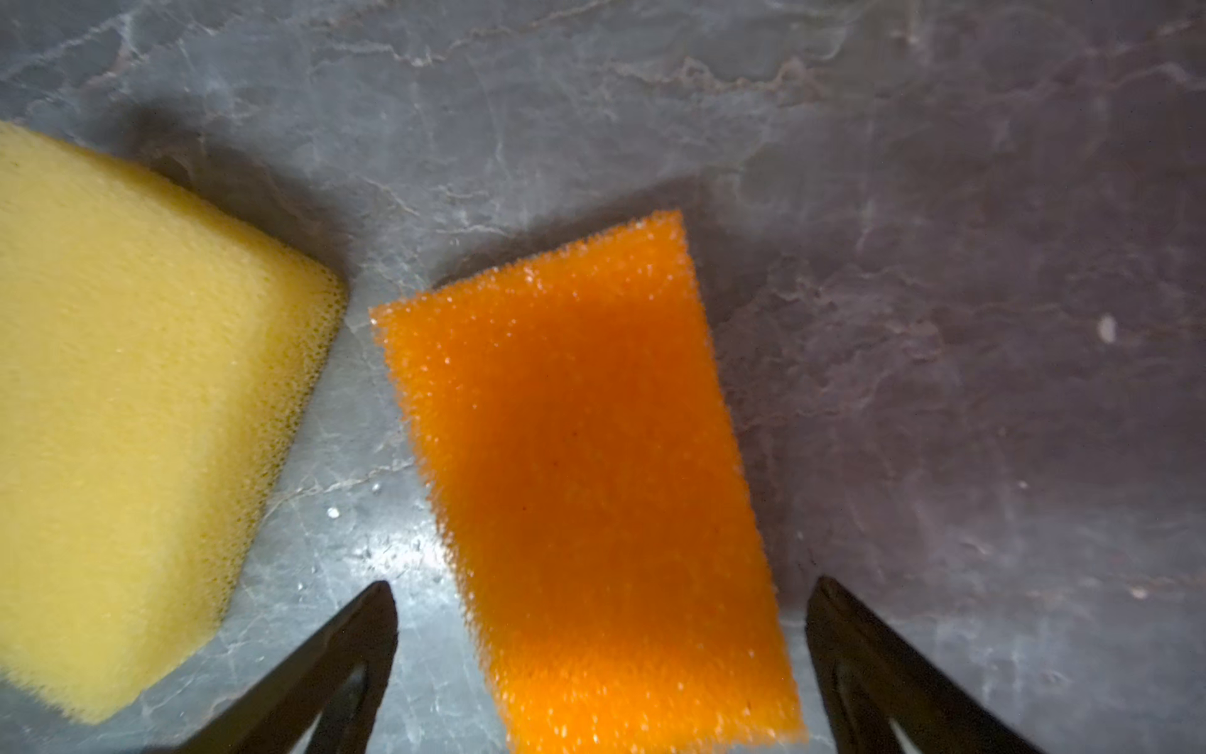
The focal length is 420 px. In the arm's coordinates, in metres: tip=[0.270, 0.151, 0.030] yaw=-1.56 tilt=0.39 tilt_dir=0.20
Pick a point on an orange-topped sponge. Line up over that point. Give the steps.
Orange-topped sponge: at (580, 469)
Going straight down, the gripper lands at: (599, 596)
Gap right in the picture ≈ -0.005 m
Gap up in the picture ≈ 0.029 m
Picture right, in the arm's axes = (cos(yaw), sin(yaw)) = (cos(-1.56), sin(-1.56)) = (0.011, -1.000)
Picture up, in the arm's axes = (-sin(yaw), cos(yaw)) = (1.000, 0.011)
Move = gap right · picture right + gap up · picture up = -0.005 · (0.011, -1.000) + 0.029 · (1.000, 0.011) = (0.029, 0.005) m
Target = tip + move = (0.270, 0.151) + (0.029, 0.005) = (0.299, 0.156) m
Distance to move = √(0.029² + 0.005²) = 0.029 m
Lined up before the move (within 0.02 m)? 0.029 ≥ 0.02, so no
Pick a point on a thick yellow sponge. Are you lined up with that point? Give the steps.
Thick yellow sponge: at (142, 405)
Going straight down, the gripper lands at: (599, 596)
Gap right in the picture ≈ -0.097 m
Gap up in the picture ≈ 0.043 m
Picture right, in the arm's axes = (cos(yaw), sin(yaw)) = (cos(-1.56), sin(-1.56)) = (0.011, -1.000)
Picture up, in the arm's axes = (-sin(yaw), cos(yaw)) = (1.000, 0.011)
Move = gap right · picture right + gap up · picture up = -0.097 · (0.011, -1.000) + 0.043 · (1.000, 0.011) = (0.042, 0.097) m
Target = tip + move = (0.270, 0.151) + (0.042, 0.097) = (0.312, 0.248) m
Distance to move = √(0.042² + 0.097²) = 0.106 m
Lined up (within 0.02 m)? 0.106 ≥ 0.02, so no
